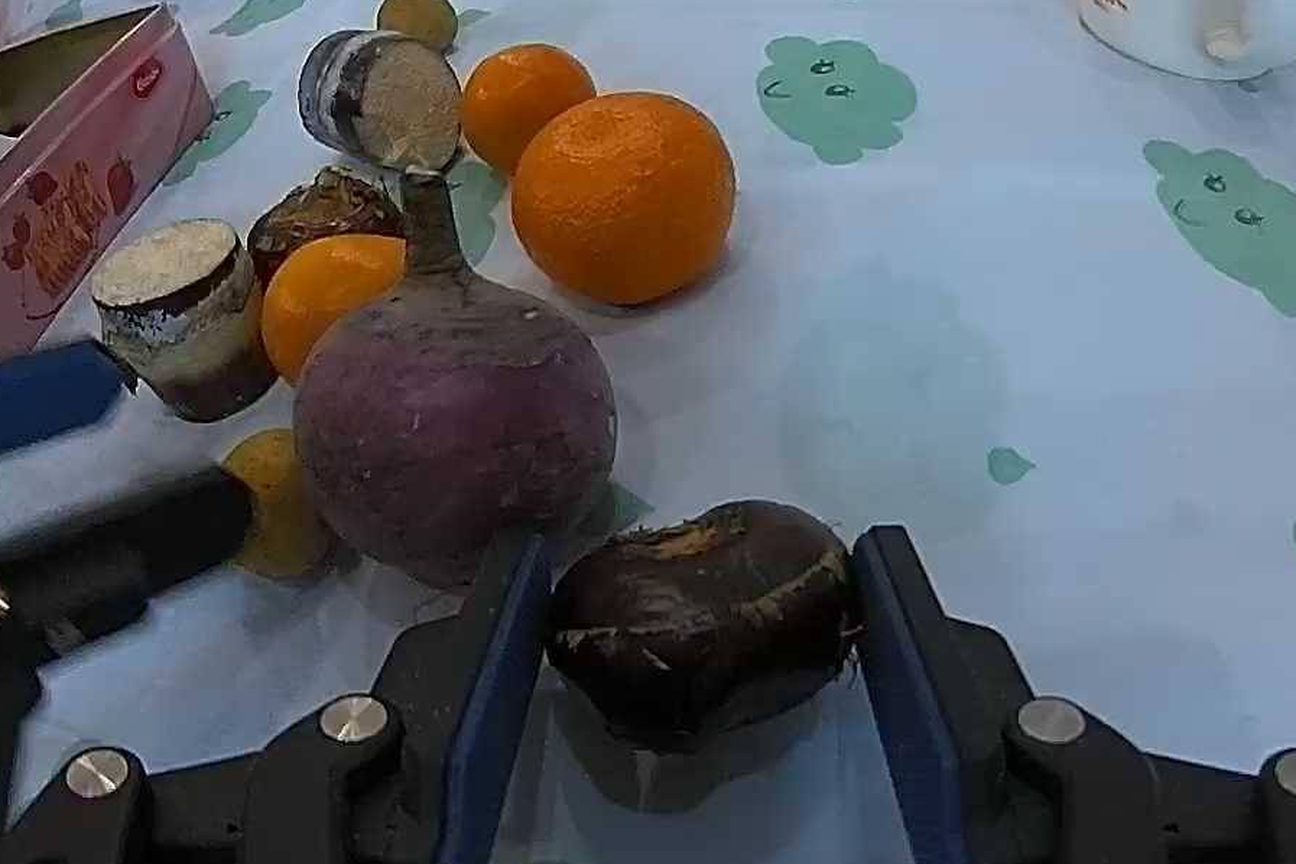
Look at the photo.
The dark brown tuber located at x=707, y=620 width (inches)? 1.5
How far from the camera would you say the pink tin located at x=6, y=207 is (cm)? 19.6
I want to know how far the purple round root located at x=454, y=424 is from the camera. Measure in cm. 11.7
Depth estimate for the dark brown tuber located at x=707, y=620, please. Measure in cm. 10.0
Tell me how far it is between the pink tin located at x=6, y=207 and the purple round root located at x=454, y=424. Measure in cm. 18.8
